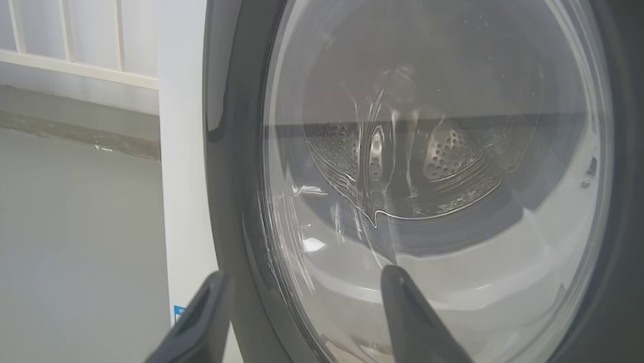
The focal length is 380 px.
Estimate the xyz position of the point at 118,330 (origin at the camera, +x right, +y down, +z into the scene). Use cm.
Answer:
(-35.4, 25.8, 63.4)

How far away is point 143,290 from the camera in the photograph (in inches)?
28.59

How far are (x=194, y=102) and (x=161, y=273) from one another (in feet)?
1.65

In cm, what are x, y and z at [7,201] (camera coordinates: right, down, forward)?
(-77.3, 4.7, 90.2)

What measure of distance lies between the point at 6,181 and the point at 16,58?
0.48m

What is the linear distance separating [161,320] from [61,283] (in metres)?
0.22

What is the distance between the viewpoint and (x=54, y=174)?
105.4 centimetres

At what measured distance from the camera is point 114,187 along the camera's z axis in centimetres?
104.8

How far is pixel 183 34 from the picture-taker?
38.1 cm

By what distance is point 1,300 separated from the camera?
64.5 centimetres

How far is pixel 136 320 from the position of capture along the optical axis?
0.66 m

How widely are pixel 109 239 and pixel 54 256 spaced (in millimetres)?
113

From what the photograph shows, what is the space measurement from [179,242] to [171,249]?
17mm

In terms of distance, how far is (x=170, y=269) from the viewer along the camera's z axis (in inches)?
20.07

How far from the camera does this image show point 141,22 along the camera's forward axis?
1147 mm

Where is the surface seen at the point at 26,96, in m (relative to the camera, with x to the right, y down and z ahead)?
(-1.034, -0.299, 1.311)

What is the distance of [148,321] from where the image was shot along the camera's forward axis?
662mm
